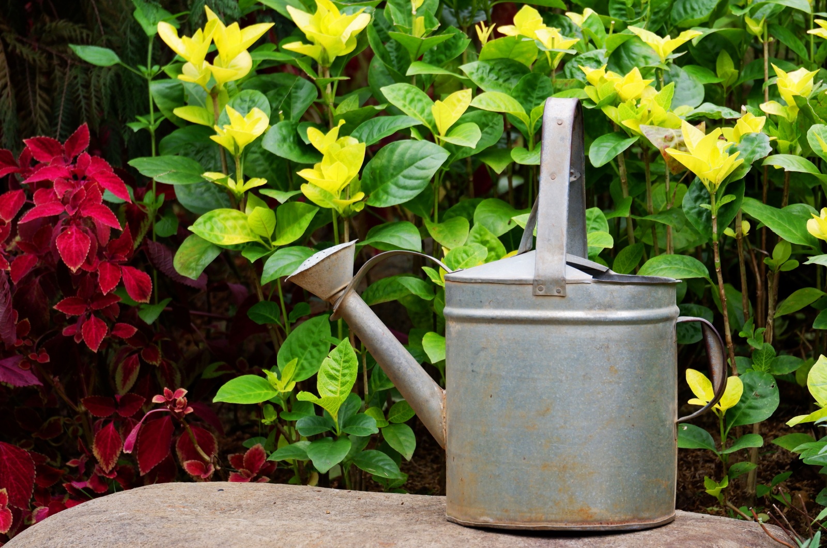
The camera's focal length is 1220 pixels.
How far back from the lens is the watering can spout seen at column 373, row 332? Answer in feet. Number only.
3.9
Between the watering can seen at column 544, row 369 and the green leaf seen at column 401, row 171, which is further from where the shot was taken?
green leaf
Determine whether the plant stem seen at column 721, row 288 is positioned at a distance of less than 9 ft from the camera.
yes
